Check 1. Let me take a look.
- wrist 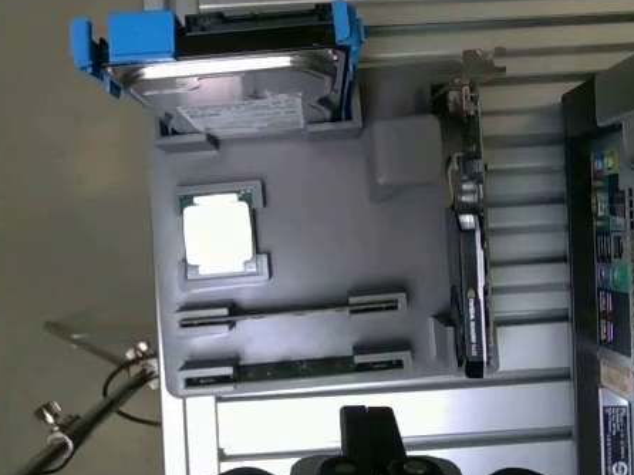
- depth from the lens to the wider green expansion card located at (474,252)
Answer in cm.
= 29.2
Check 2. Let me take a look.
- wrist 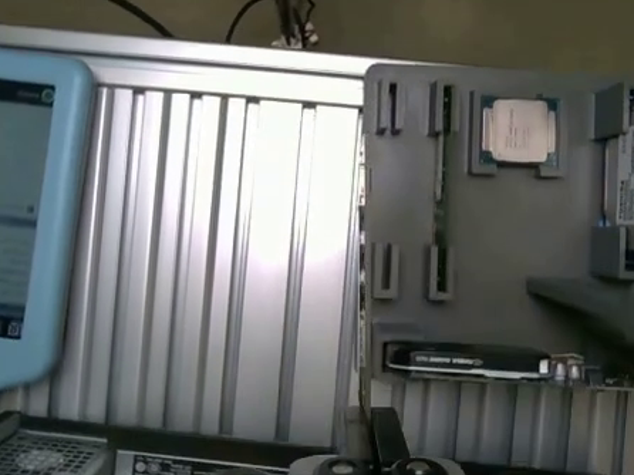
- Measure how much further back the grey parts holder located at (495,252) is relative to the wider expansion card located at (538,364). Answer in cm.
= 7.3
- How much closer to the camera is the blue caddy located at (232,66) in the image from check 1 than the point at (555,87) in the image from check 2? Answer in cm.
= 15.9
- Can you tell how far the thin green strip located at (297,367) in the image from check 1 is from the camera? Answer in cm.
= 36.0
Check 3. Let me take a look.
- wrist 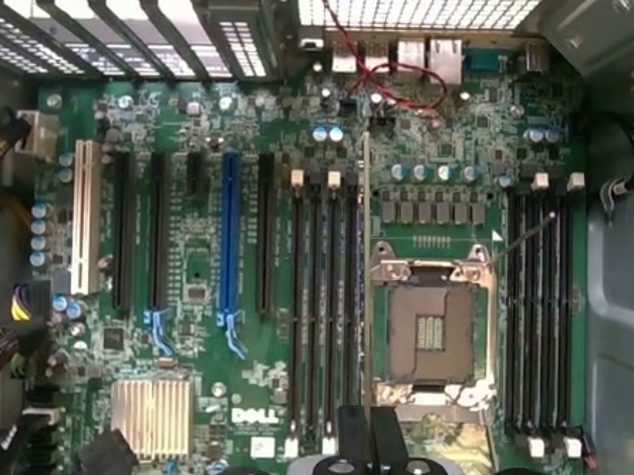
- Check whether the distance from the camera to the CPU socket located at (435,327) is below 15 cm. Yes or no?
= no
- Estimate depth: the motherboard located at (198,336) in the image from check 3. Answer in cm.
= 32.6
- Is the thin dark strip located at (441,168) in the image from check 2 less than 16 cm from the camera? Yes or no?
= no
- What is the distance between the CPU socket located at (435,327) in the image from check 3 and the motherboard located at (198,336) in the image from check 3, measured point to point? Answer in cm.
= 13.7
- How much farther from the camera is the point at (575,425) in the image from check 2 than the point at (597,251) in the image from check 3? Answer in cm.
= 7.9
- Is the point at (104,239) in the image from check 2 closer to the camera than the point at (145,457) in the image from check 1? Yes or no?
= yes
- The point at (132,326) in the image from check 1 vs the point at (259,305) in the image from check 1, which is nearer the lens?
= point at (259,305) in the image from check 1
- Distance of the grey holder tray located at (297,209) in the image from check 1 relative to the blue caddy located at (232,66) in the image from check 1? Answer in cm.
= 15.4
